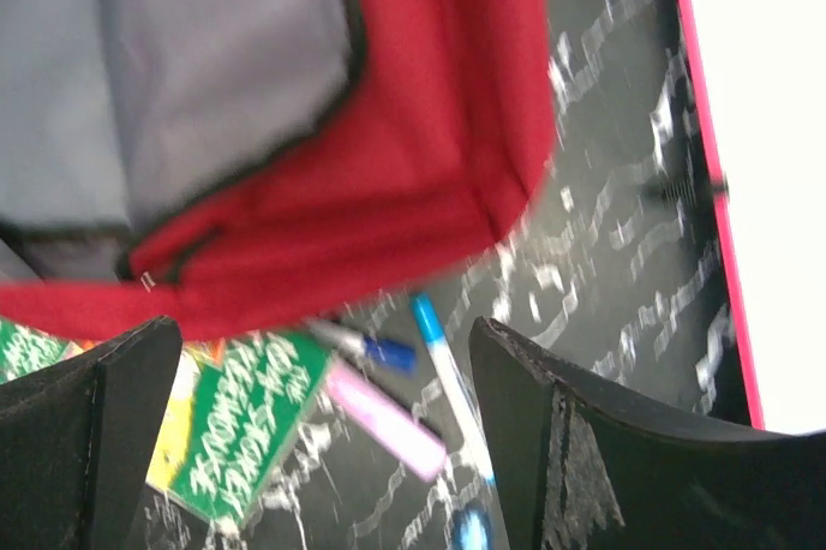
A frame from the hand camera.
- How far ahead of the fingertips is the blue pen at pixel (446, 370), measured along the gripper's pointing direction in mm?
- Still 74 mm.
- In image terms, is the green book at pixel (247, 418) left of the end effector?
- yes
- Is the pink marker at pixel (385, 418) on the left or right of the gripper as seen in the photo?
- right
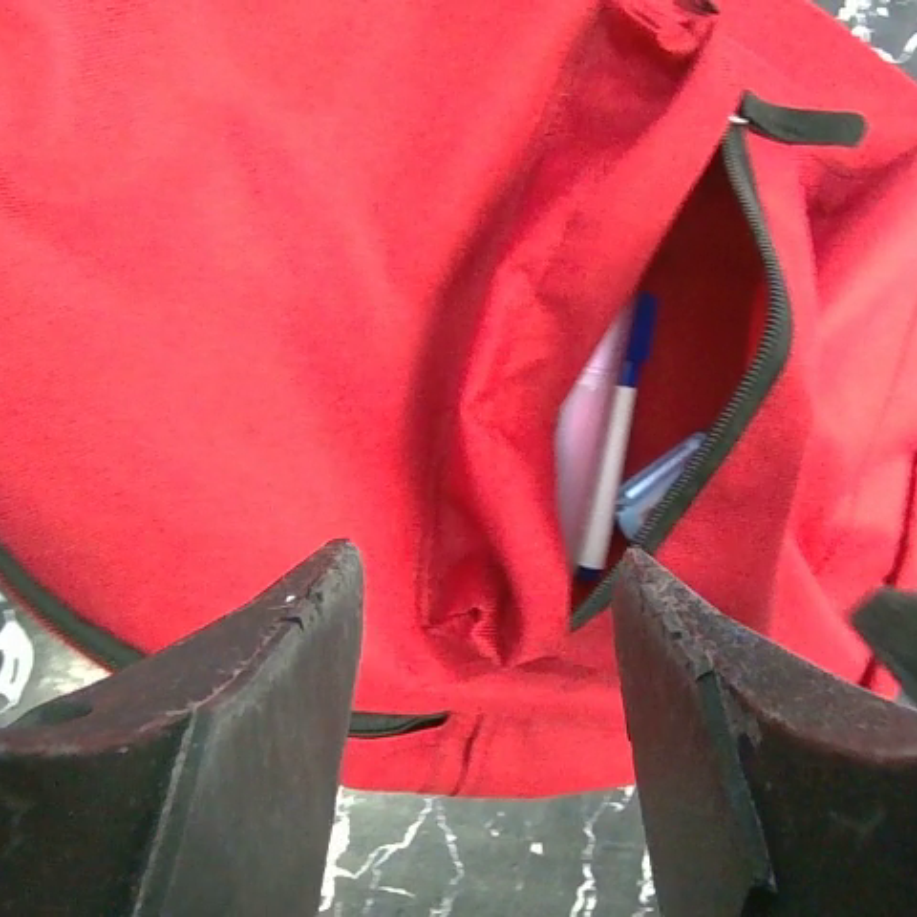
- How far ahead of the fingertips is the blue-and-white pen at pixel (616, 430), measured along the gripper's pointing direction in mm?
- Still 94 mm.
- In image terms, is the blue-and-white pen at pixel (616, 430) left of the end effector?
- no
